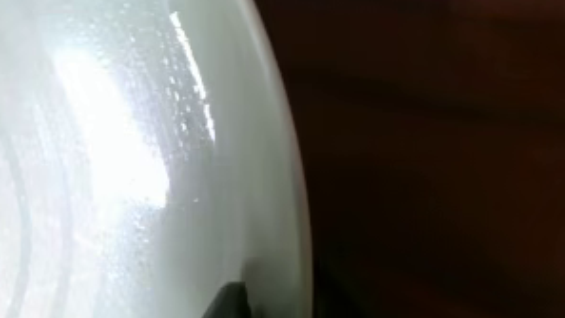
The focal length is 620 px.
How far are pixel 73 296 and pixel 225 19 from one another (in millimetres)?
58

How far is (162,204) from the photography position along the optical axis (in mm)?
109

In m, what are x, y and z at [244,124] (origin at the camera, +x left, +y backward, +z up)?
(0.007, -0.106, 0.006)

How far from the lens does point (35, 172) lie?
0.366 ft

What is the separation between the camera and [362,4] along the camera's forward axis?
0.375ft

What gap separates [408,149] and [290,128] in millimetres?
23

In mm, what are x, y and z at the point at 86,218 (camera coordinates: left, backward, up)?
(35, -112, -11)

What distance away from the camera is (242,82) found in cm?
10.7

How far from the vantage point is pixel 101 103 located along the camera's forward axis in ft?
0.353

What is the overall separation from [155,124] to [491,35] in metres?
0.063

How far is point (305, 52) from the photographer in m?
0.116

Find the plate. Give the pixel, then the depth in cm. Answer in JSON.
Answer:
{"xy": [10, 96], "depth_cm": 10.9}

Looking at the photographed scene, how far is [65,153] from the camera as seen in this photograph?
0.110 m

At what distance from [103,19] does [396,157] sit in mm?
59

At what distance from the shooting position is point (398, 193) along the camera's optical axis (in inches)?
4.62
